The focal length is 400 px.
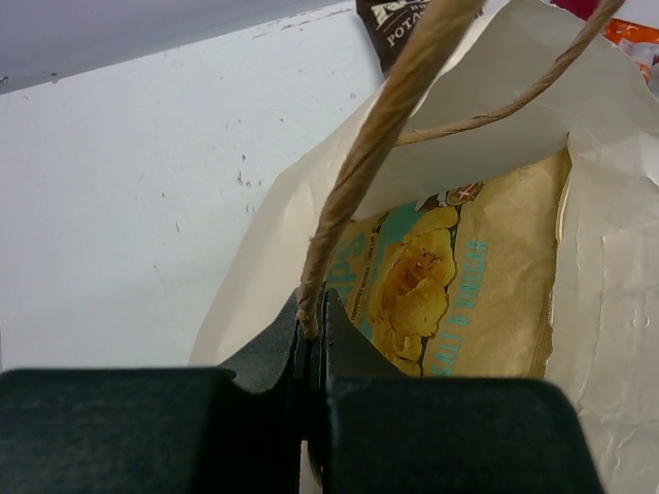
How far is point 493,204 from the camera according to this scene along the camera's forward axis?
0.873 ft

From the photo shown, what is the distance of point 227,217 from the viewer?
1.550 feet

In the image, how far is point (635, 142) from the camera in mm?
222

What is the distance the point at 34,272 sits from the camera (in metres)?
0.46

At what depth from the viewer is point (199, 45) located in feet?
1.82

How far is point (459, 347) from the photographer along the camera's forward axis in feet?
0.81

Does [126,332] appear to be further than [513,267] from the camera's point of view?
Yes

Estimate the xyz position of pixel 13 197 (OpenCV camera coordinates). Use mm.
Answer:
(-397, -66, 489)

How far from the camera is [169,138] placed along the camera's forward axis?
20.03 inches

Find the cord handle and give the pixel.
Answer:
[382,154]

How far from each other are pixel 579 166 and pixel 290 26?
0.47 metres

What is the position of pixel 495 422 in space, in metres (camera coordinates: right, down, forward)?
(0.013, 0.014, 0.032)

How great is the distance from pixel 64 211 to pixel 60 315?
0.13m

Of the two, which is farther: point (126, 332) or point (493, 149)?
point (126, 332)

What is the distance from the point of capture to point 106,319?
17.26 inches

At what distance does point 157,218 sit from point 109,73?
0.780 ft

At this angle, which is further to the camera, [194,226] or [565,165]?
[194,226]

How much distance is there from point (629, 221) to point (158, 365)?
0.43 meters
